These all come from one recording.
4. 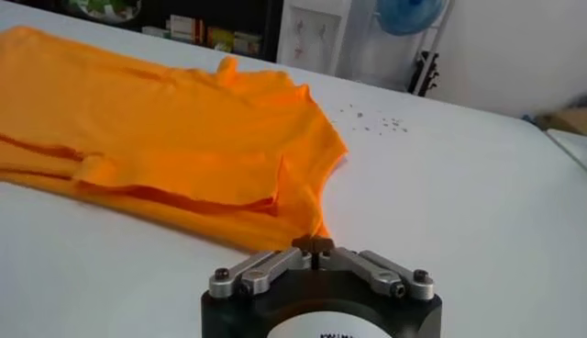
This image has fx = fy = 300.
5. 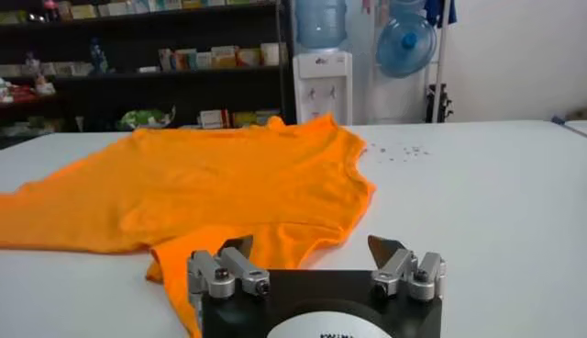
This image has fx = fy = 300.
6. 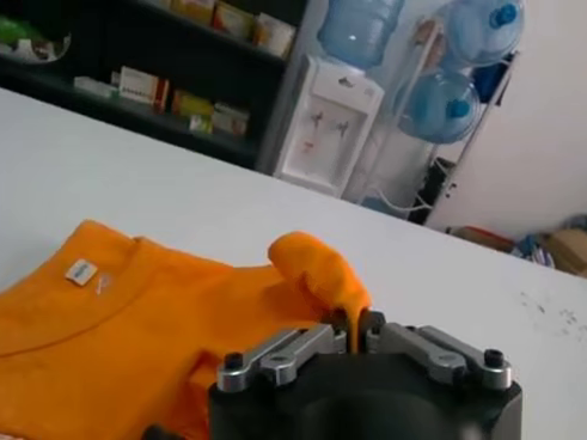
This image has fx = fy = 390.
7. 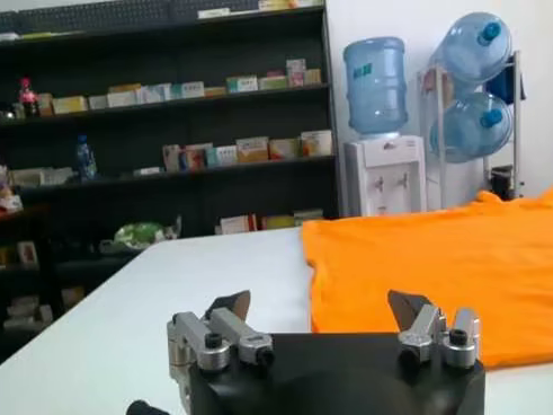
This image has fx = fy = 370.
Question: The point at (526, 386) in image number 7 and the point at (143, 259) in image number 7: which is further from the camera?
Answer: The point at (143, 259) in image number 7

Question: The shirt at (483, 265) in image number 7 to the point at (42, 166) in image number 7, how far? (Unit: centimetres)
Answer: 217.5 cm

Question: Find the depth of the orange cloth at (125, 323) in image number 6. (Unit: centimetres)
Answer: 27.0 cm

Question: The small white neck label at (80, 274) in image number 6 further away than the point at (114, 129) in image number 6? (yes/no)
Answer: No

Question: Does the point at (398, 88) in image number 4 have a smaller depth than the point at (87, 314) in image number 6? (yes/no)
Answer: No

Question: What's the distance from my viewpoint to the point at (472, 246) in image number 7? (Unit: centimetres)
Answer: 46.6 cm

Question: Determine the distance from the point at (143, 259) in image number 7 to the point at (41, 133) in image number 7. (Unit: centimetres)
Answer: 172.6 cm

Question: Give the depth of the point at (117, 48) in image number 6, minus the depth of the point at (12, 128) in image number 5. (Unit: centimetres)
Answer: -52.0 cm

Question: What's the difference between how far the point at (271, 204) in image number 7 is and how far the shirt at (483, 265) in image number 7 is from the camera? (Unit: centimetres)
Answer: 155.0 cm

